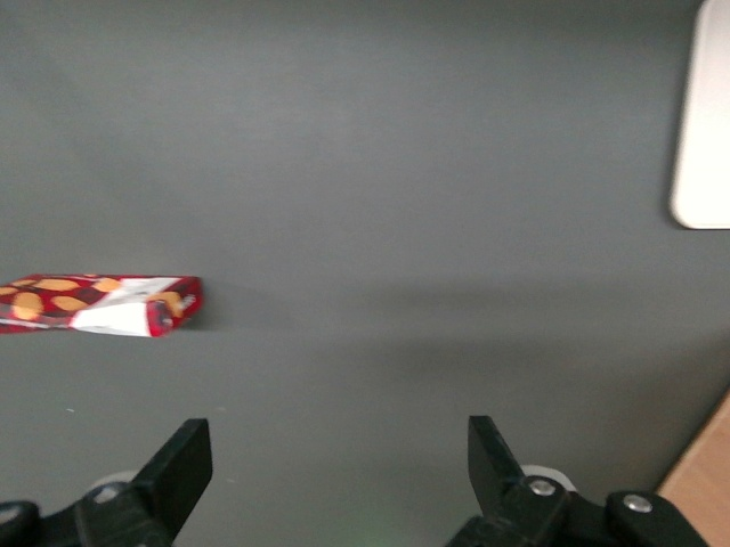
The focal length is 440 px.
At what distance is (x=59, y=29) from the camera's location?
0.500 metres

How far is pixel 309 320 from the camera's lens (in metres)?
0.575

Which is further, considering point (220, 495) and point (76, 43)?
point (220, 495)

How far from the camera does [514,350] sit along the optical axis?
579mm

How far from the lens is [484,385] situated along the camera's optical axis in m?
0.592

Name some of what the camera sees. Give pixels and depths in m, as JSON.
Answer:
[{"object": "tray", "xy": [703, 114], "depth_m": 0.505}, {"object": "red cookie box", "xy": [97, 304], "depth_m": 0.491}]

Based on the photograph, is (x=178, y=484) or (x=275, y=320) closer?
(x=178, y=484)

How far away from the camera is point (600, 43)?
1.621ft

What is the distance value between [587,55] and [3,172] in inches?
27.73

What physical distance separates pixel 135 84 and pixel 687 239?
0.689 m

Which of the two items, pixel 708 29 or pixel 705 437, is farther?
pixel 705 437

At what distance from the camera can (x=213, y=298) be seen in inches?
22.45

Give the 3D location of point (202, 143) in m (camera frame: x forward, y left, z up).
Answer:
(0.526, 0.198, 0.163)

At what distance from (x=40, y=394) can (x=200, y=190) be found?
14.59 inches

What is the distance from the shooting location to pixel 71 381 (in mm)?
601

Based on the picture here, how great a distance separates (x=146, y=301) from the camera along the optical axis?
47.0cm

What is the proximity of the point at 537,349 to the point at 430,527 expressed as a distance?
1.016 ft

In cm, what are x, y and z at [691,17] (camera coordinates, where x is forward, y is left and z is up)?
(48.7, -35.6, 28.9)
